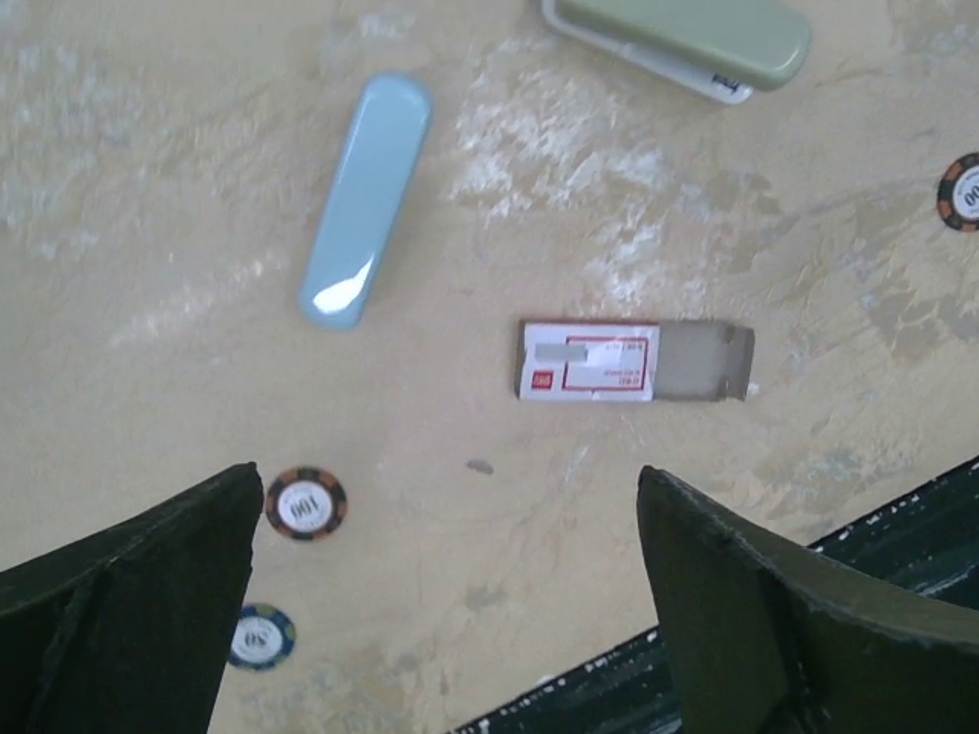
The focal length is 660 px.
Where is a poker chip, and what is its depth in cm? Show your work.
Location: (976, 179)
Endpoints: (973, 153), (973, 231)
Size in the image = 231 - 153 = 78 px
True size ≈ 3.9 cm
Distance = focal length × true size / size in the image = 660 × 3.9 / 78 = 33.0 cm
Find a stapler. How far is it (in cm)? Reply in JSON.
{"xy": [724, 46], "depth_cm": 25.4}
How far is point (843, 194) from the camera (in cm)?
32.9
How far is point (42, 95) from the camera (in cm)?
27.0
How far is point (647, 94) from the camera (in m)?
0.303
